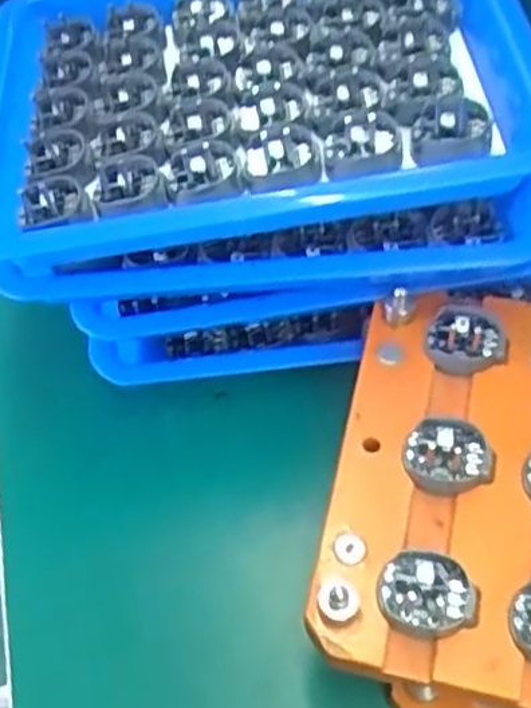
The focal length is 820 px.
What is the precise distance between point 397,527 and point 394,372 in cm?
6.2

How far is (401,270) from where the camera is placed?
0.307 m

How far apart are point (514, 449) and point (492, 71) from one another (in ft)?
0.485

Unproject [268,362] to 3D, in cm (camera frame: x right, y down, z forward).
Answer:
(0.1, 0.4, 34.6)

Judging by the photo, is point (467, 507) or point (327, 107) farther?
point (327, 107)

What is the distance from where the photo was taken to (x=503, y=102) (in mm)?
313

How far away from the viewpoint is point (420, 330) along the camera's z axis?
1.037 ft

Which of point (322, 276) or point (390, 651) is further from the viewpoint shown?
point (322, 276)

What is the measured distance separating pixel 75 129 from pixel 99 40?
6.2cm

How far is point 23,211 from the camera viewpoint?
1.009ft

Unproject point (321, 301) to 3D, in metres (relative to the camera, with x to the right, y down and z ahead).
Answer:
(0.022, -0.021, 0.323)

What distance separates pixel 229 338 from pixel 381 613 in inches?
5.99

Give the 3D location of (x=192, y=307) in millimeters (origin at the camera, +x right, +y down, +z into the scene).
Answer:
(-29, -18, 329)

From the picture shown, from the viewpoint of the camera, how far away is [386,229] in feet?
1.057

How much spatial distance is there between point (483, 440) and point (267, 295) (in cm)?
9.9

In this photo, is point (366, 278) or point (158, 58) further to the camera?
point (158, 58)

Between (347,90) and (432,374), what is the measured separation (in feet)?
0.377

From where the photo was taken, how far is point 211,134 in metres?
0.313

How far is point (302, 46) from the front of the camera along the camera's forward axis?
34.5 centimetres

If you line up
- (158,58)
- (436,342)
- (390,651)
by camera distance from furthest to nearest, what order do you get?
(158,58) > (436,342) > (390,651)

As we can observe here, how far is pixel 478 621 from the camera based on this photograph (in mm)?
249

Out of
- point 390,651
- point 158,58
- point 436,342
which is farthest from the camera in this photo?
point 158,58

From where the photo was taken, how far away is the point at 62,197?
0.312 metres
